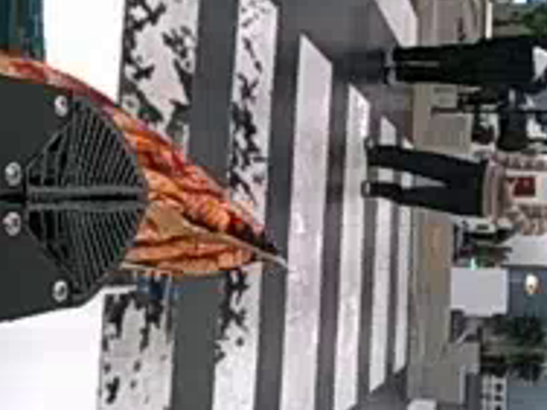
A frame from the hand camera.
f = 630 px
Q1. Which is nearer to the camera, would you say: the point at (x=132, y=364) or the point at (x=327, y=100)?
A1. point at (x=132, y=364)

Q2. Which is nearer to the camera, would you say: the point at (x=429, y=236) or the point at (x=368, y=330)?
A2. point at (x=368, y=330)

Q3. Which is nearer to the camera, would you say: the point at (x=21, y=364) or the point at (x=510, y=394)?
A3. point at (x=21, y=364)

Q4. Give the depth of the point at (x=173, y=85) relative to the camera. Answer in m.
A4. 2.26

Q5. Could you tell me how far apart the point at (x=327, y=100) and the point at (x=510, y=394) really are in m?
A5. 12.30

